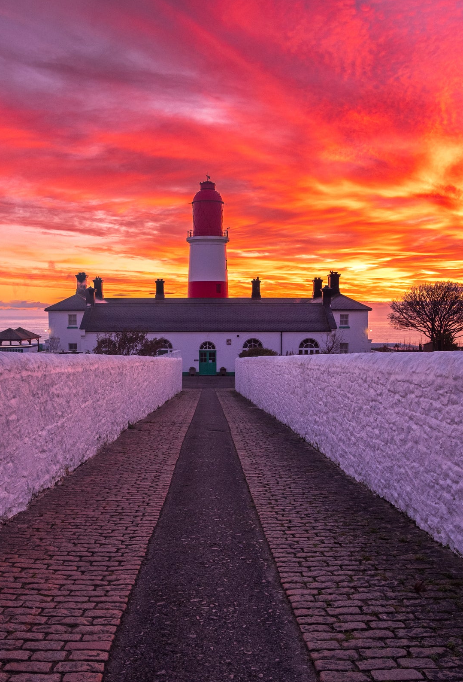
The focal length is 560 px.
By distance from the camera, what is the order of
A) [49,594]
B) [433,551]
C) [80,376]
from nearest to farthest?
[49,594] < [433,551] < [80,376]

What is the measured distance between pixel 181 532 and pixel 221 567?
1.04 m

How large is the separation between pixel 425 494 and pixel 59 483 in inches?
180

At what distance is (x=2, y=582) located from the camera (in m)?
4.15

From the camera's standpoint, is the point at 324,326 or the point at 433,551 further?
the point at 324,326

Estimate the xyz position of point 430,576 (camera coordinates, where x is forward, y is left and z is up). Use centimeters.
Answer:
(441, -157, -186)

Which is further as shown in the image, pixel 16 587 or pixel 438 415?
pixel 438 415

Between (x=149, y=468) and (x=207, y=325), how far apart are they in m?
39.7

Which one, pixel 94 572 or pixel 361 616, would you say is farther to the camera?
pixel 94 572

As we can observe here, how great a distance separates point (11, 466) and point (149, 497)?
70.9 inches

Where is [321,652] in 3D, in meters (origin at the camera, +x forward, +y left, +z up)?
(3.31, -0.54, -1.87)

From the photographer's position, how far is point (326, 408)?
950 centimetres

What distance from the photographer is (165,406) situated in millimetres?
19766

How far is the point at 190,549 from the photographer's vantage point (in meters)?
5.10

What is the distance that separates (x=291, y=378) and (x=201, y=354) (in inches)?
1376

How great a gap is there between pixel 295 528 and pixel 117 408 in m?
6.57

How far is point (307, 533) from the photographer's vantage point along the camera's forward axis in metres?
5.49

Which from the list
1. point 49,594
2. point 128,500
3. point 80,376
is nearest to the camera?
point 49,594

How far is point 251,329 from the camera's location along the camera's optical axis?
48.0 meters

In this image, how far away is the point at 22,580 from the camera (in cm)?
422

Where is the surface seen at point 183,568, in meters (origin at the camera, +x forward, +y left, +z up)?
(4.64, 0.41, -1.93)

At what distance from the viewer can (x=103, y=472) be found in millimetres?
8117

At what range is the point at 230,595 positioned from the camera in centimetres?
412
